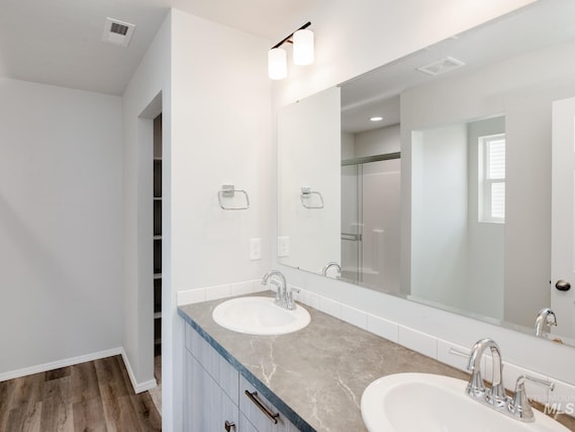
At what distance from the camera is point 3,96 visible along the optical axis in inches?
98.9

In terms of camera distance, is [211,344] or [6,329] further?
[6,329]

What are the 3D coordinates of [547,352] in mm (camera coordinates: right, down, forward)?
(699, 368, 900)

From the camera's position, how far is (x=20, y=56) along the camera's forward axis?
6.97ft

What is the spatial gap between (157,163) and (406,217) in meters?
2.56

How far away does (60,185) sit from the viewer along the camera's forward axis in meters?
2.75

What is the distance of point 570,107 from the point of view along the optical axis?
864 mm

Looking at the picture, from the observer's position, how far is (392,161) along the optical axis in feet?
4.52

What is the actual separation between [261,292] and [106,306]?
189cm

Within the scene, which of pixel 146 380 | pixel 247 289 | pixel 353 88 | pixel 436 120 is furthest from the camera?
pixel 146 380

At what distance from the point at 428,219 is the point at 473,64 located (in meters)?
0.54

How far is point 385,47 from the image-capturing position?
1347 mm

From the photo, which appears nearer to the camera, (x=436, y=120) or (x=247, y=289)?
(x=436, y=120)

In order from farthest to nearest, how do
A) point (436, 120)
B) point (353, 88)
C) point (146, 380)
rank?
point (146, 380), point (353, 88), point (436, 120)

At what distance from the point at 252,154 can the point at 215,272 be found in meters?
0.72

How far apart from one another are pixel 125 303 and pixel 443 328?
2.75m

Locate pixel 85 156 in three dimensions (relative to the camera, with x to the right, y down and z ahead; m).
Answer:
(-1.83, -0.54, 2.85)

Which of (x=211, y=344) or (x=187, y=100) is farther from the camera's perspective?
(x=187, y=100)

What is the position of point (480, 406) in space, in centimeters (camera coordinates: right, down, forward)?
(50, 49, 86)

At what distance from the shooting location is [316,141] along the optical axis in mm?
1759

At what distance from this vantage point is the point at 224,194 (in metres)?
1.82

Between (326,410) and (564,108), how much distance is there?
101 cm

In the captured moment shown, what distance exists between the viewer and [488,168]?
1.03 meters
